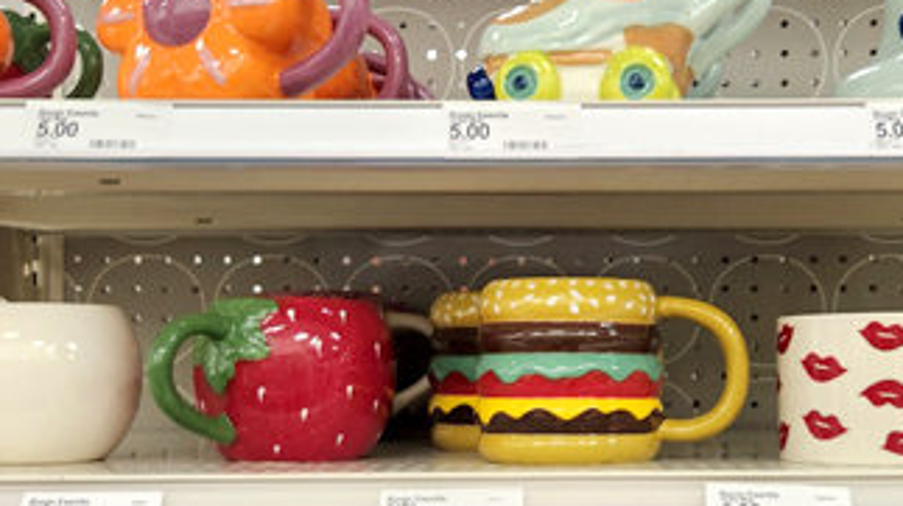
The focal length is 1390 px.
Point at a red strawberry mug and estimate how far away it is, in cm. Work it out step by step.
Location: (286, 376)
Opposite edges: (149, 381), (426, 378)
Size in the image = √((426 − 149)² + (381 − 378)²) = 277 px
Real size ≈ 12.7 cm
Distance from the camera = focal length × real size ÷ size in the image = 1390 × 12.7 ÷ 277 = 63.7 cm
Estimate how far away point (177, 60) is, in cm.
61.1
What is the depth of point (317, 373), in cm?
63.3
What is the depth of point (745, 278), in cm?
85.4
